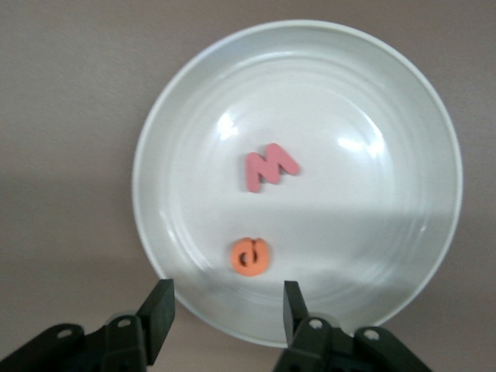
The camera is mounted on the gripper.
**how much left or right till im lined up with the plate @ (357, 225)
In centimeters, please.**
Right by 8.4 centimeters

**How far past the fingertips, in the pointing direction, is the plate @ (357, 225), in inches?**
1.6 inches

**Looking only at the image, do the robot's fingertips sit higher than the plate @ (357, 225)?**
No

